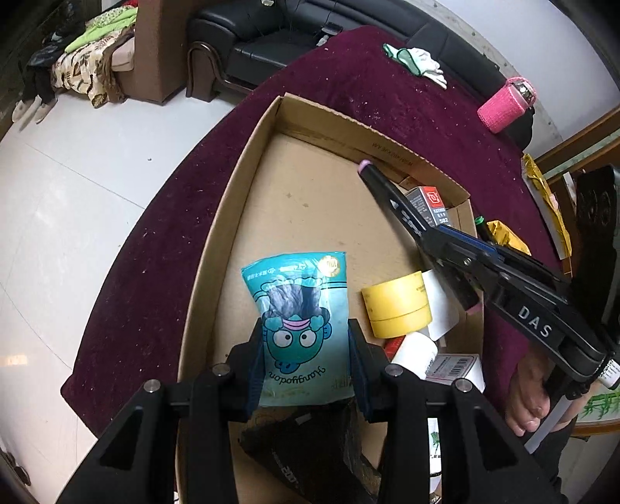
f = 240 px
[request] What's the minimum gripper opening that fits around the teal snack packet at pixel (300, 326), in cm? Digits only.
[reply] 3.9
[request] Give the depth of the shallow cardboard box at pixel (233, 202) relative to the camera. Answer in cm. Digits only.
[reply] 11.9
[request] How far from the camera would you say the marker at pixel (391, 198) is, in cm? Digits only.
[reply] 16.8
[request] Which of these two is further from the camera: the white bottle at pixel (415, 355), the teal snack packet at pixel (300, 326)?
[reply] white bottle
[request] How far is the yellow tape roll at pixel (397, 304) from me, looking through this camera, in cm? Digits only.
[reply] 12.5
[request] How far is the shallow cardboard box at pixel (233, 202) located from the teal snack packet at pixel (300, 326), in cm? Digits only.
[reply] 7.2
